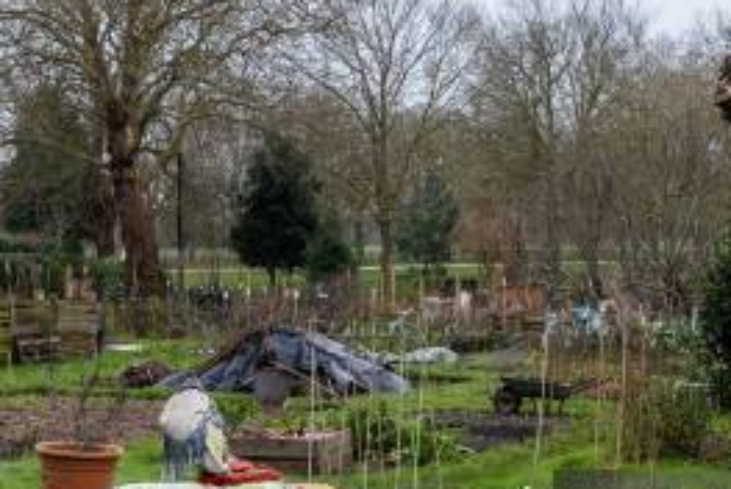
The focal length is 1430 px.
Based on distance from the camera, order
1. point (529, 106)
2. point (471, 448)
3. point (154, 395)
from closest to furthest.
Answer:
point (471, 448) < point (154, 395) < point (529, 106)

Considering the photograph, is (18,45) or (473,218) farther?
(473,218)

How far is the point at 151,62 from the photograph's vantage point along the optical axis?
2666 centimetres

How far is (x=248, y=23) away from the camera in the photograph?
26.4 meters

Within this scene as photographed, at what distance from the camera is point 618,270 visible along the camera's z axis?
56.0 ft

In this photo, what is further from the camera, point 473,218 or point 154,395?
point 473,218

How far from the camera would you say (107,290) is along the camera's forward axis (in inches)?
1115

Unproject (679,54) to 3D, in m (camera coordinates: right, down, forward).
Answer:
(8.84, -5.33, 40.70)

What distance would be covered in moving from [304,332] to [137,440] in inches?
168

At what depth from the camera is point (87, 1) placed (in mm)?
25980

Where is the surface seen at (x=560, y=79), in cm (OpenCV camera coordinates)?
(541, -457, 4025)

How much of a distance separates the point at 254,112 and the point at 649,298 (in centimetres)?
1259

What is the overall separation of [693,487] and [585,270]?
12844 millimetres

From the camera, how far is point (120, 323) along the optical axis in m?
24.7

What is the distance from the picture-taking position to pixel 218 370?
16.1m

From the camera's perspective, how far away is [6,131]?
27.2m

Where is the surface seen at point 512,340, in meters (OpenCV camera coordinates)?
(2.24, 1.46, 21.73)

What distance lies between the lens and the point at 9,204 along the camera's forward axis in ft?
123

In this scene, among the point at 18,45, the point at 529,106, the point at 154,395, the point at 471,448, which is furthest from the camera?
the point at 529,106

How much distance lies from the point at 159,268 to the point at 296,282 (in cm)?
363

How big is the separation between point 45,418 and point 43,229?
80.7 ft

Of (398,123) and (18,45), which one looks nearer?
(18,45)

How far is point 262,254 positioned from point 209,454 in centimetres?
2577
